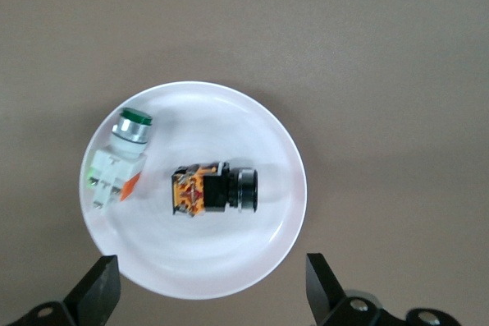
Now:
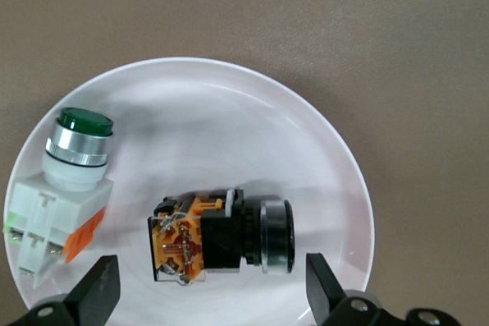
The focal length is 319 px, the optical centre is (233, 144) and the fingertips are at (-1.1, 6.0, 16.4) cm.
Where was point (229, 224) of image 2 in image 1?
[220, 180]
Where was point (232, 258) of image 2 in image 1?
[221, 201]
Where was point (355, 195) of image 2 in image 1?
[296, 169]
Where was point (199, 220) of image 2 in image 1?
[202, 177]
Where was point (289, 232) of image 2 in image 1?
[254, 188]
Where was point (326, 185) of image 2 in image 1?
[280, 162]
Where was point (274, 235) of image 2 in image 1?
[246, 189]
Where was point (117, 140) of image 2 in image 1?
[153, 129]
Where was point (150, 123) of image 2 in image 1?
[173, 119]
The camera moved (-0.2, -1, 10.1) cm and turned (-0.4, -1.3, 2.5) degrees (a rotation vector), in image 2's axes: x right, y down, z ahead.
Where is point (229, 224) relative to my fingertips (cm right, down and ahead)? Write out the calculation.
Match in image 1: (220, 180)
Lens distortion: small
Corrected for the turn = (220, 180) rotated by (0.4, 1.3, -2.5) degrees = (229, 178)
Disparity in y = 178 - 224 = -46 px
Pixels from centre = 178 - 144 = 34 px
Depth = (focal length * move down - pixels from centre * move ahead) / disparity = (319 * (-1) - 34 * 10.1) / (-46) = (-319 - 343.4) / (-46) = -662.4 / (-46) = 14.4 cm
Right of the camera = (x - centre x) * depth / focal length = (229 - 233) * 14.4 / 319 = -0.2 cm
Down from the camera = (y - centre y) * depth / focal length = (224 - 144) * 14.4 / 319 = 3.6 cm
Offset = (right, down, depth) - fingertips = (-0.2, 3.6, 14.4) - (-1.1, 6.0, 16.4) = (0.9, -2.4, -2.0) cm
Would the fingertips close on that exact spot? no
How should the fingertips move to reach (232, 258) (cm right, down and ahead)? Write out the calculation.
Match in image 1: (221, 201)
Lens distortion: small
Corrected for the turn = (221, 201) rotated by (0.4, 1.3, -2.5) degrees = (231, 199)
Disparity in y = 199 - 258 = -59 px
Pixels from centre = 199 - 144 = 55 px
Depth = (focal length * move down - pixels from centre * move ahead) / disparity = (319 * (-1) - 55 * 10.1) / (-59) = (-319 - 555.5) / (-59) = -874.5 / (-59) = 14.8 cm
Right of the camera = (x - centre x) * depth / focal length = (232 - 233) * 14.8 / 319 = 0.0 cm
Down from the camera = (y - centre y) * depth / focal length = (258 - 144) * 14.8 / 319 = 5.3 cm
Offset = (right, down, depth) - fingertips = (0.0, 5.3, 14.8) - (-1.1, 6.0, 16.4) = (1.1, -0.7, -1.6) cm
Would the fingertips close on that exact spot? yes
